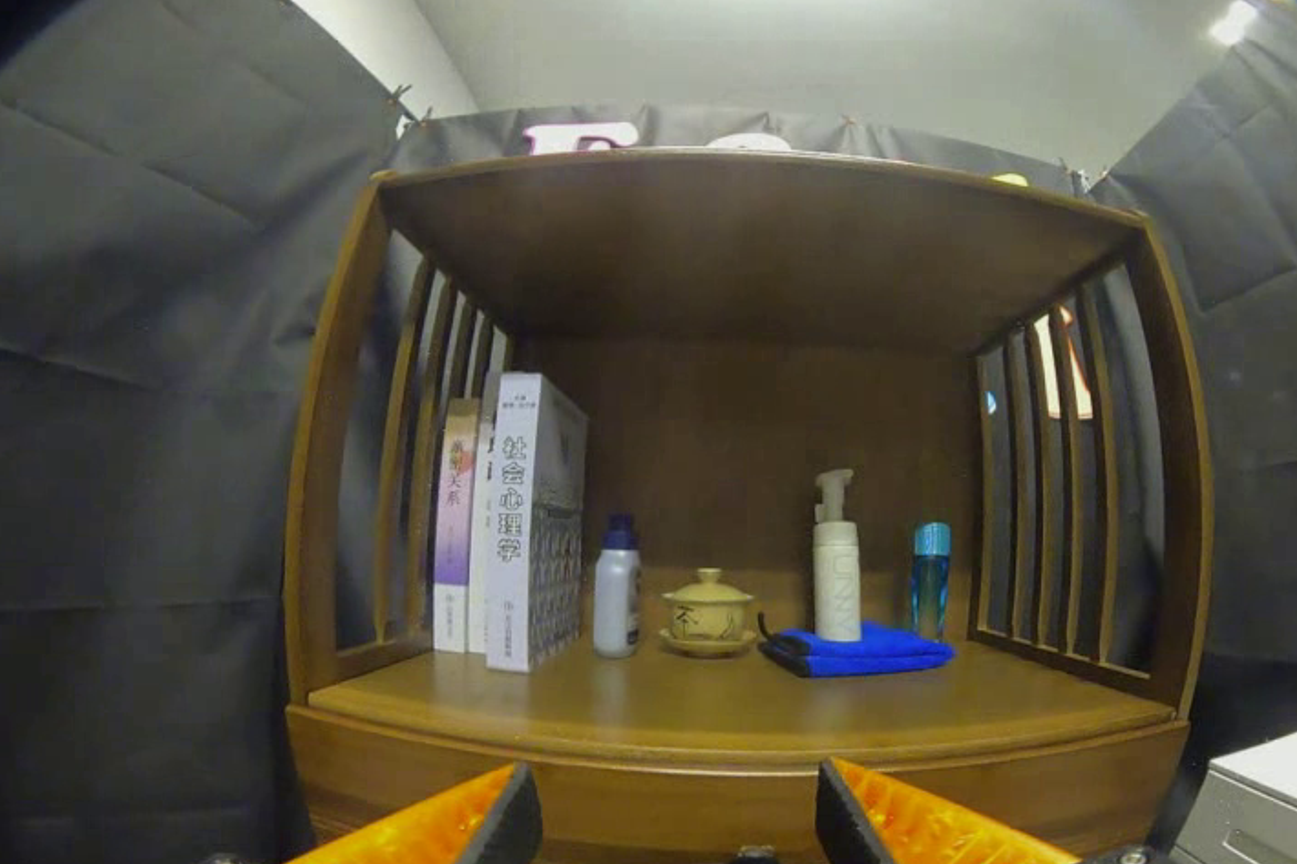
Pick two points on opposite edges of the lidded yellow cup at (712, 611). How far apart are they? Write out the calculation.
Real span ~ 8.1 cm
Opposite edges: (667, 611), (759, 611)
Apparent span = 759 - 667 = 92 px
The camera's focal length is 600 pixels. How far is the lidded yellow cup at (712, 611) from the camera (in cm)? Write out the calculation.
Depth = focal length * real span / apparent span = 600 * 8.1 / 92 = 52.8 cm
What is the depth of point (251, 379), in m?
0.78
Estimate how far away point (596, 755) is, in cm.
28.4
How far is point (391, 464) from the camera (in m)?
0.41
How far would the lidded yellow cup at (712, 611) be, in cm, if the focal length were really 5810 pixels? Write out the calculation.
Depth = focal length * real span / apparent span = 5810 * 8.1 / 92 = 511.5 cm
